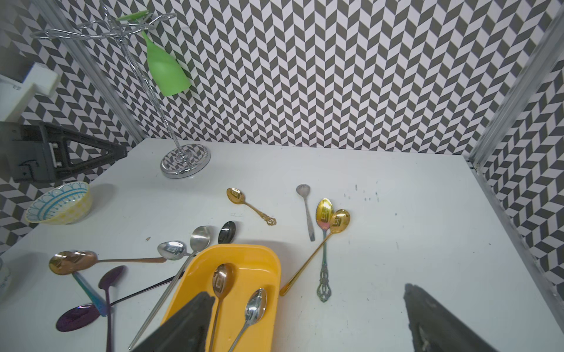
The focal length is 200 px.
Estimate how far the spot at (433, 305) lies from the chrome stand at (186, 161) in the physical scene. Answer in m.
0.695 metres
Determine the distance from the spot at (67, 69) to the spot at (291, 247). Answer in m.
0.850 metres
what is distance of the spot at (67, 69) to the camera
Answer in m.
0.605 metres
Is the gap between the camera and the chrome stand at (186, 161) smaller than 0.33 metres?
nope
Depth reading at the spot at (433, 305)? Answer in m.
0.078 metres
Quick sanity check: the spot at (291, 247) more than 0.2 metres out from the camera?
yep
